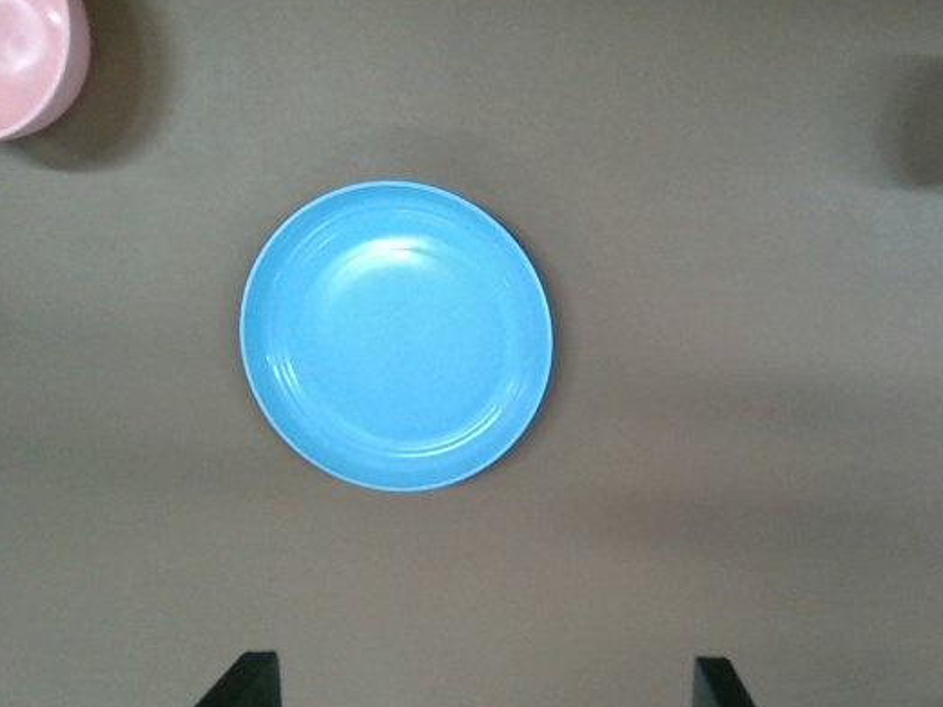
### What does the blue plate at (396, 316) measure across, in centimetres? Round it. Number only.
20

### From this vantage point, how far off is the blue plate at (396, 316), in centimetres? Round it. Number only.
46

